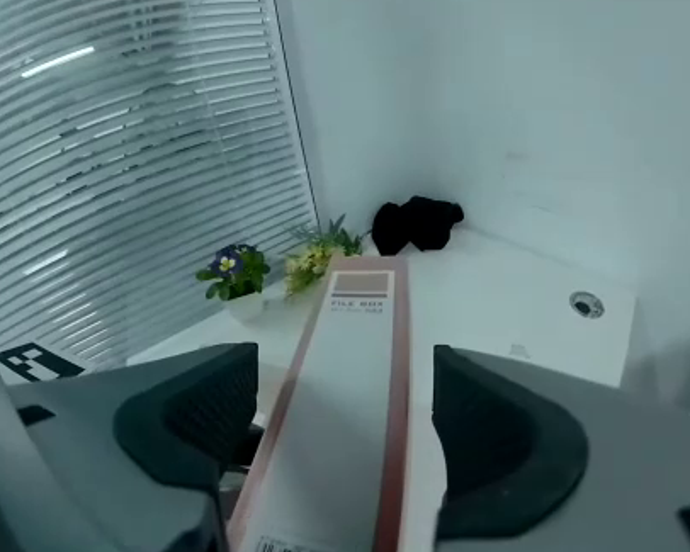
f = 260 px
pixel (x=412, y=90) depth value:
50.1 centimetres
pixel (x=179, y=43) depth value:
27.9 centimetres
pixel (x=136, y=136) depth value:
31.9 centimetres
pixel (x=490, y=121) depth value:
41.6 centimetres
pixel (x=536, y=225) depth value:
46.3 centimetres
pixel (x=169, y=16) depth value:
24.1 centimetres
